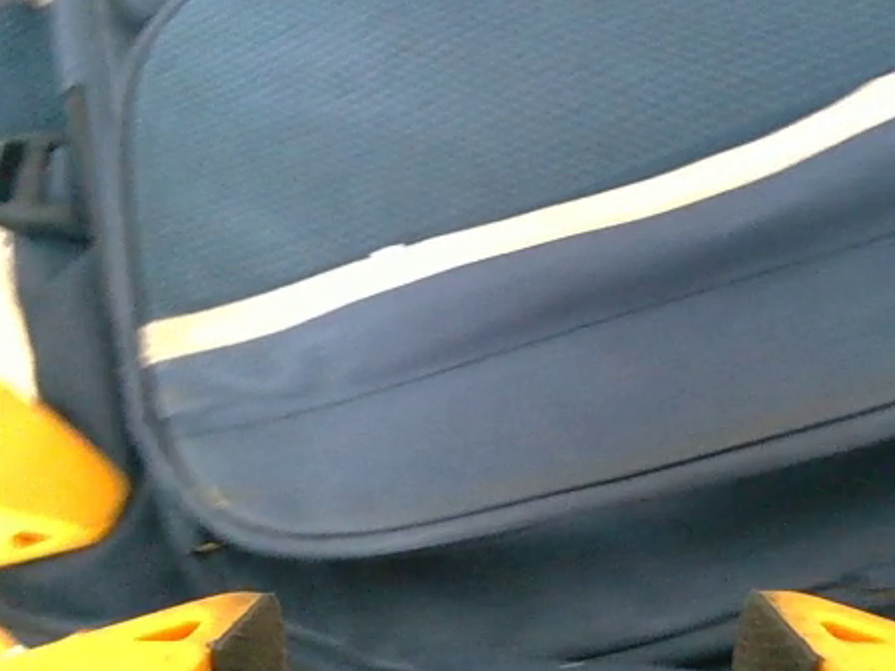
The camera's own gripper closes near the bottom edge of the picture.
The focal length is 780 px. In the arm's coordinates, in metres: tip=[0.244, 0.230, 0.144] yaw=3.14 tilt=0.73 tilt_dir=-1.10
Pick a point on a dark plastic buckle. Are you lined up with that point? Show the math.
Dark plastic buckle: pixel (0, 184)
Going straight down, the gripper lands at: (640, 586)
Error right in the image ≈ -0.180 m
Error up in the image ≈ 0.106 m
Image right, in the arm's axes = (cos(yaw), sin(yaw)) = (cos(3.14), sin(3.14)) = (-1.000, 0.002)
Image up, in the arm's axes = (-sin(yaw), cos(yaw)) = (-0.002, -1.000)
Move = error right · image right + error up · image up = -0.180 · (-1.000, 0.002) + 0.106 · (-0.002, -1.000) = (0.180, -0.106) m
Goal = tip + move = (0.244, 0.230) + (0.180, -0.106) = (0.424, 0.124) m
Distance to move = √(0.180² + (-0.106)²) = 0.209 m
Lined up (within 0.02 m)? 0.209 ≥ 0.02, so no
